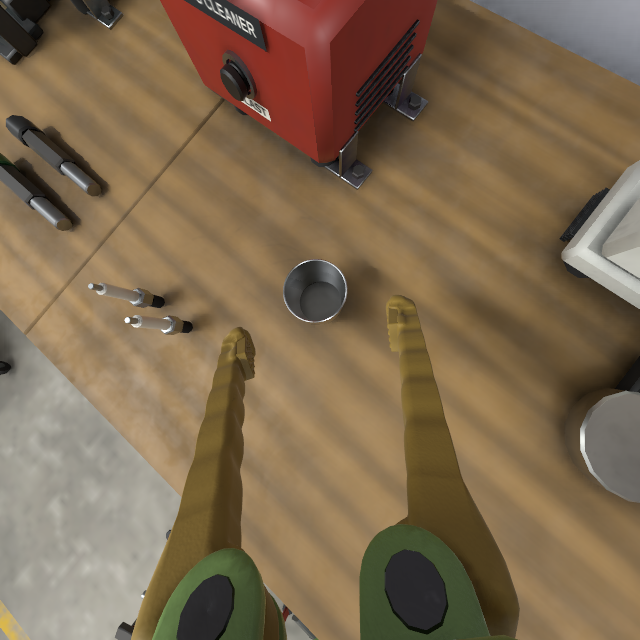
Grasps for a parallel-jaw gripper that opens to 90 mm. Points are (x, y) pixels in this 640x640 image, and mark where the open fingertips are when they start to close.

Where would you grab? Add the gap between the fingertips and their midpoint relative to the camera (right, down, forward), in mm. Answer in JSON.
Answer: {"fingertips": [[153, 352], [160, 295]], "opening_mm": 58, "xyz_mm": [-163, 4, 239]}

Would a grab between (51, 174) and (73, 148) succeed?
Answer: Yes

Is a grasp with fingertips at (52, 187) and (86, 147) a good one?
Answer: Yes

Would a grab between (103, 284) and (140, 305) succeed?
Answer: Yes

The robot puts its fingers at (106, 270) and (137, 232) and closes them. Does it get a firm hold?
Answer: No

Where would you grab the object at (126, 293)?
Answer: [[107, 302], [138, 287]]

